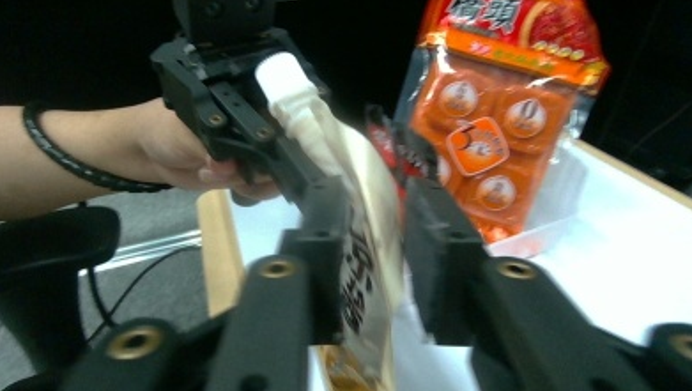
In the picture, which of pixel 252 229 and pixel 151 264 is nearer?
pixel 252 229

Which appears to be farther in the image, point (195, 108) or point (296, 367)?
point (195, 108)

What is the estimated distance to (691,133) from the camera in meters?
1.30

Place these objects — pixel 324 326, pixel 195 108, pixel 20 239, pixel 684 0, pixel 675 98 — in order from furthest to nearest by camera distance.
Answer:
1. pixel 675 98
2. pixel 684 0
3. pixel 20 239
4. pixel 195 108
5. pixel 324 326

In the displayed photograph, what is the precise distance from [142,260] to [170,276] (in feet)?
0.47

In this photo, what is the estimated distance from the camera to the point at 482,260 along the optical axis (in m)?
0.08

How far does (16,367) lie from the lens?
1.08 meters

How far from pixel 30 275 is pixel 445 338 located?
0.43 metres

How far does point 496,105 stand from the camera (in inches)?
15.29

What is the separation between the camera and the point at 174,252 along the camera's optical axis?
1.37m

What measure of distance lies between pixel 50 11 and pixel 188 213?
959 millimetres

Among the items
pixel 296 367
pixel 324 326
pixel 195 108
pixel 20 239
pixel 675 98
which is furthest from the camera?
pixel 675 98

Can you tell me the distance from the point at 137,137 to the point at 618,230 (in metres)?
0.48

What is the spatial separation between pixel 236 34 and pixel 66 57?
0.75 m

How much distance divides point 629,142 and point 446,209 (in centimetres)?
167.0

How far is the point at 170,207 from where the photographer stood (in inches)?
61.91

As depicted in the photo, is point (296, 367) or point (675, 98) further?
point (675, 98)

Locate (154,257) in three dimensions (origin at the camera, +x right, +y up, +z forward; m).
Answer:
(-0.685, -0.222, 1.356)

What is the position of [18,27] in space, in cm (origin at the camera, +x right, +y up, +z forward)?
(-58.4, 30.0, 66.2)

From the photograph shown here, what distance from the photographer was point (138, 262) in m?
1.34

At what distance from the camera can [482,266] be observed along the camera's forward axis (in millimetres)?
76

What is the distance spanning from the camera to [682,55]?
1213 millimetres

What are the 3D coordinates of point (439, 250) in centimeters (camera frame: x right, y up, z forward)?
(1.9, -1.1, 7.8)
